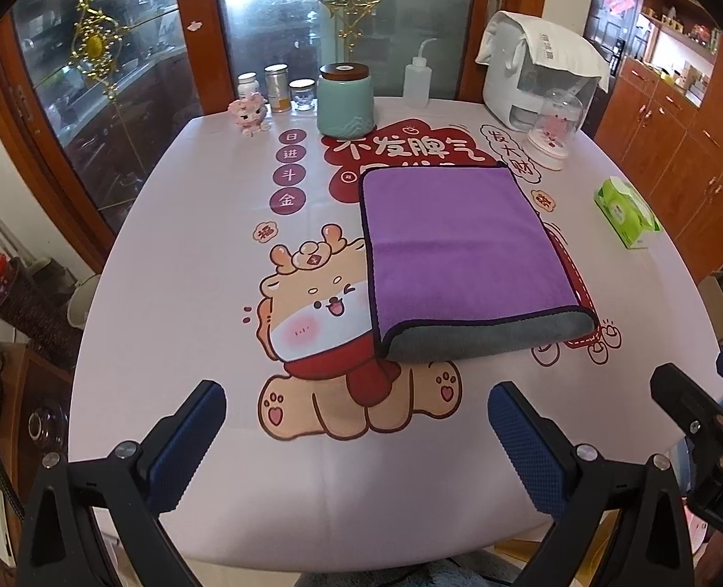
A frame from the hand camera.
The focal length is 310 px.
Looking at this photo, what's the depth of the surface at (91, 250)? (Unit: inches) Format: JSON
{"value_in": 37.3}

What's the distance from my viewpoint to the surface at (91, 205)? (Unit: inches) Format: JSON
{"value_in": 32.5}

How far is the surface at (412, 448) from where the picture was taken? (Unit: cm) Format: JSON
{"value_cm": 27.4}

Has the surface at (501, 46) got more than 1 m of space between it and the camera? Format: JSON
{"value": false}

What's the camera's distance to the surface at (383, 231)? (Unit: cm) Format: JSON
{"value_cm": 41.3}

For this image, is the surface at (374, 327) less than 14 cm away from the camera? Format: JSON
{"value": false}

